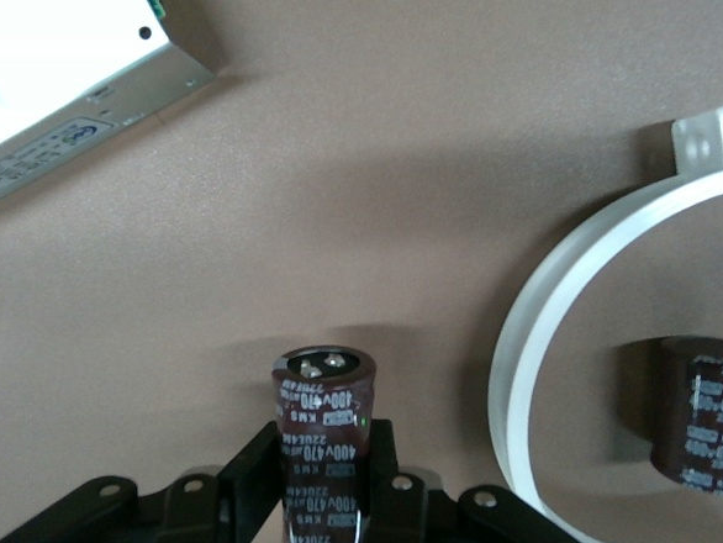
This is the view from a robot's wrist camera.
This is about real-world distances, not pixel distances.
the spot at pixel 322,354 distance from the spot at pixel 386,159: 2.8 in
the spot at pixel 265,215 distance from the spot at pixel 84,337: 3.3 in
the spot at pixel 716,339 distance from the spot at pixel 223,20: 8.0 in
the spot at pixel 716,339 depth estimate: 6.7 in
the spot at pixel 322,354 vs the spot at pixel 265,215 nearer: the spot at pixel 322,354
